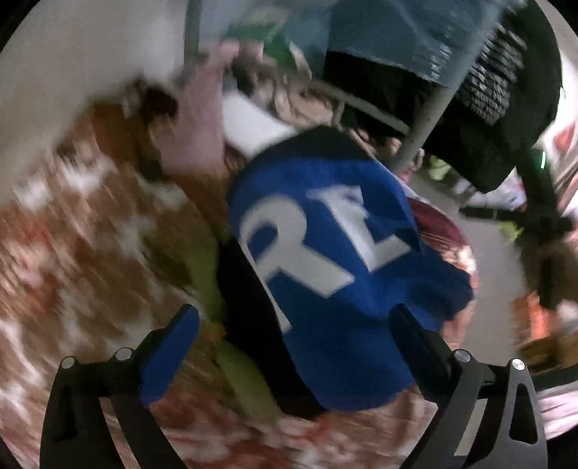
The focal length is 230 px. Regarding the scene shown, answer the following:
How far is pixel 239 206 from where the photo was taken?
0.751 ft

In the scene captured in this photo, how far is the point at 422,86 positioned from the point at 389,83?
3.41 inches

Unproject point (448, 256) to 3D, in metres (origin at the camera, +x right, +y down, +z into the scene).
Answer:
(0.371, 0.048, 0.453)

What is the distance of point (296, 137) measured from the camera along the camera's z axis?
260 millimetres

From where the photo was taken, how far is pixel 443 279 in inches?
7.33

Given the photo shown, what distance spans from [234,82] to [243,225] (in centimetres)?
67.7

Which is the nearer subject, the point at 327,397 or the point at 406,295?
the point at 327,397

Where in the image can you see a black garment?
[247,318]

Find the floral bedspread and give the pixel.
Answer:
(80, 265)

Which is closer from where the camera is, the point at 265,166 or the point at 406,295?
the point at 406,295

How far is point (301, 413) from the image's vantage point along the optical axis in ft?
0.759

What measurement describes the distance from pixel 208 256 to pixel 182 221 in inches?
5.03

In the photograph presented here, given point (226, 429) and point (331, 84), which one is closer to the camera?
point (226, 429)

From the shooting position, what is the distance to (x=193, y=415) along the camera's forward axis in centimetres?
27.8

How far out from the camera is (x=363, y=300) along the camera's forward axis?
0.160 m

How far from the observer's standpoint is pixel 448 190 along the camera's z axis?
5.941 ft

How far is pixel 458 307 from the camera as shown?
0.192 m

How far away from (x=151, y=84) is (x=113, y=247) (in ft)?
1.862

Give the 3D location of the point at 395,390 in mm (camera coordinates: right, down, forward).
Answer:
(77, 113, 129)
